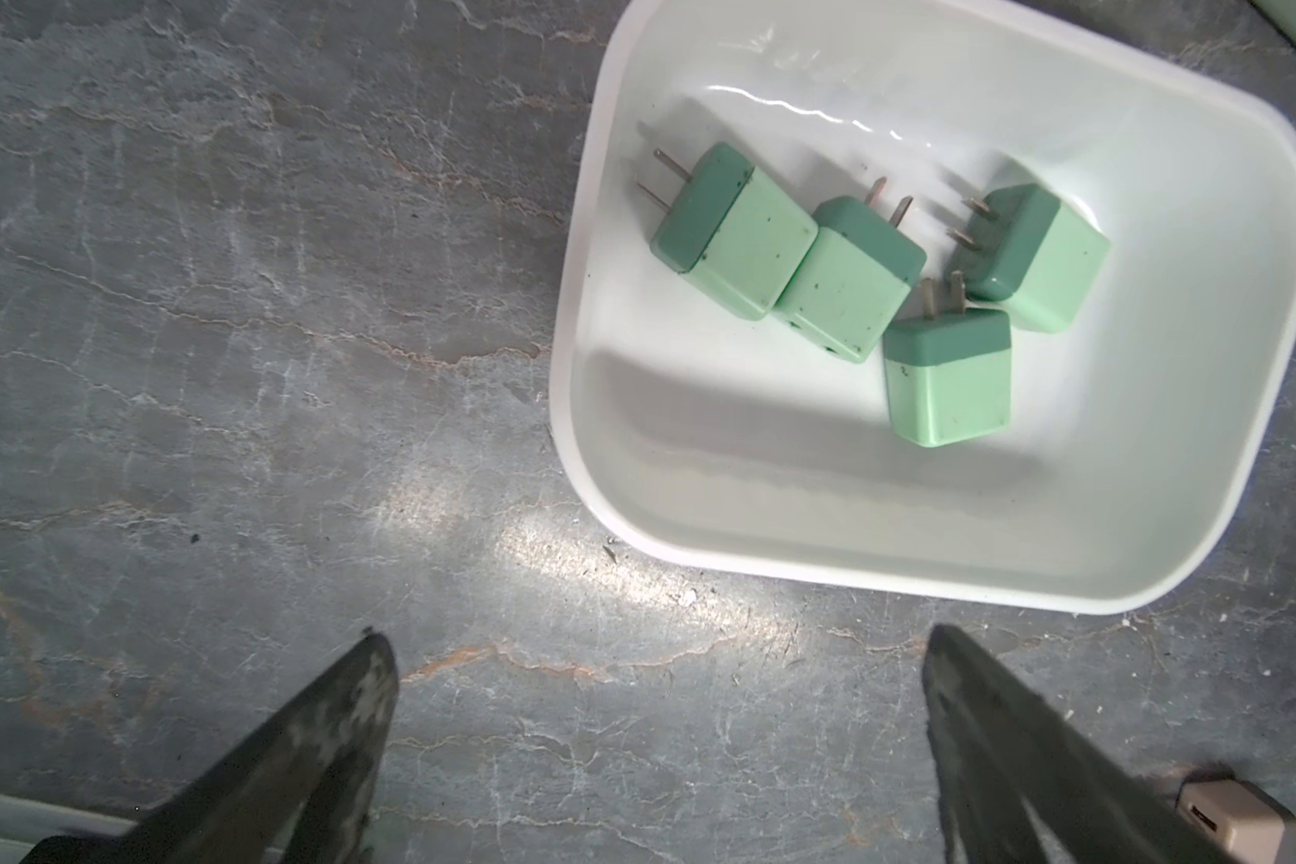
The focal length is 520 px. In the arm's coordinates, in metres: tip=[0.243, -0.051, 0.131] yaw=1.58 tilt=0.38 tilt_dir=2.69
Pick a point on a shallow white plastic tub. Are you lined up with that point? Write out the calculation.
Shallow white plastic tub: at (798, 47)
Where the gripper would land: (616, 552)
Gap right in the picture ≈ 0.065 m
Gap up in the picture ≈ 0.144 m
Picture right, in the arm's axes = (cos(yaw), sin(yaw)) = (cos(1.58), sin(1.58)) = (-0.009, 1.000)
Picture up, in the arm's axes = (-sin(yaw), cos(yaw)) = (-1.000, -0.009)
Move = gap right · picture right + gap up · picture up = 0.065 · (-0.009, 1.000) + 0.144 · (-1.000, -0.009) = (-0.145, 0.064) m
New position = tip + move = (0.243, -0.051) + (-0.145, 0.064) = (0.098, 0.013) m
Distance to move = √((-0.145)² + 0.064²) = 0.158 m
Lined up (within 0.02 m)? 0.158 ≥ 0.02, so no
